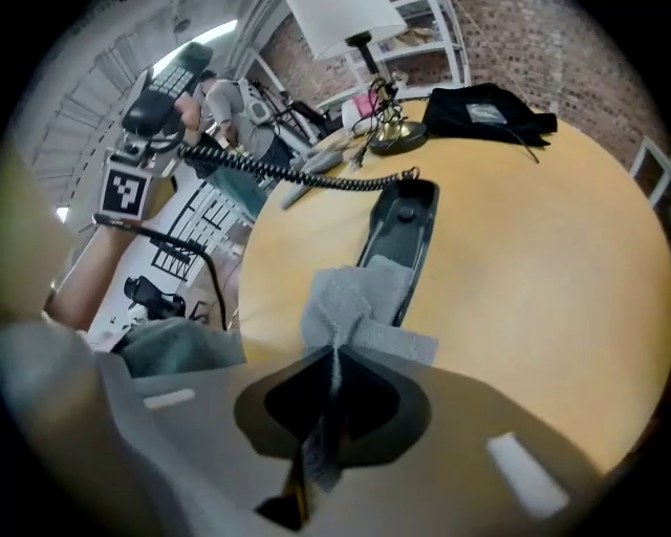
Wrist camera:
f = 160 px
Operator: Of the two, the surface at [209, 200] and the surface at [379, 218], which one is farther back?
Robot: surface at [209, 200]
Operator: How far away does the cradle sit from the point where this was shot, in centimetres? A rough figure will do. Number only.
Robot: 16
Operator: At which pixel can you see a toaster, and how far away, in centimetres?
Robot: can't see any toaster
